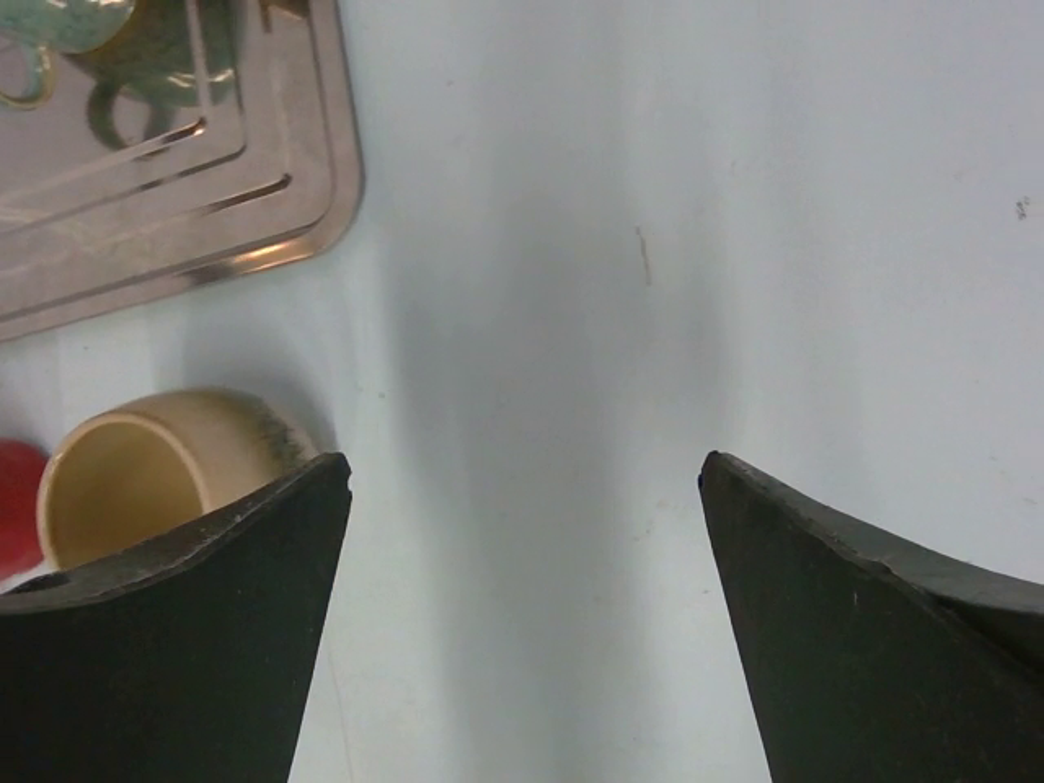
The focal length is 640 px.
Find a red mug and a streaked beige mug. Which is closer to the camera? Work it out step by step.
Red mug: at (23, 464), depth ≈ 35.6 cm
Streaked beige mug: at (124, 480), depth ≈ 27.9 cm
Comparison: 27.9 < 35.6
Closer to the camera: streaked beige mug
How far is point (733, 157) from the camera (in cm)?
26.3
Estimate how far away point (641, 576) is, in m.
0.276
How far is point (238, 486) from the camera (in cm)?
24.6
